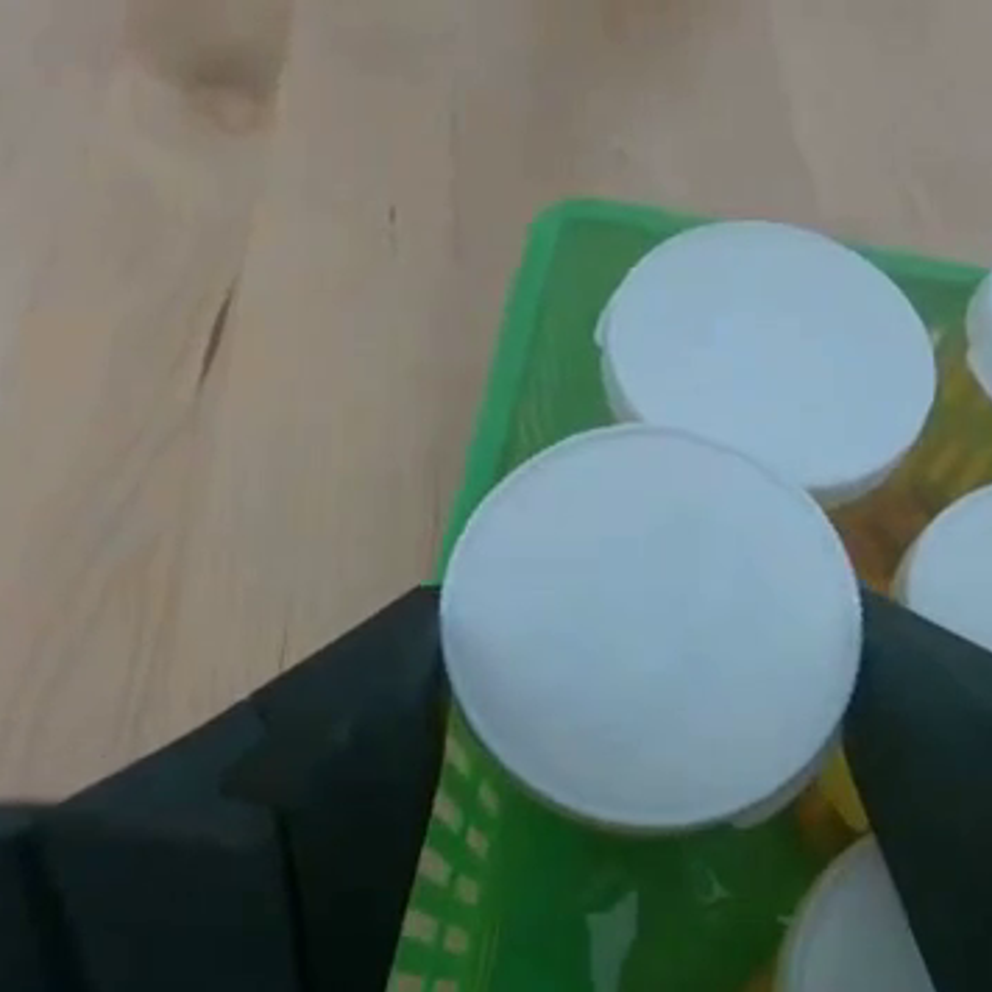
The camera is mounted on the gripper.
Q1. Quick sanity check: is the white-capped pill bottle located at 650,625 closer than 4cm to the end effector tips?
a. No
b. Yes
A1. b

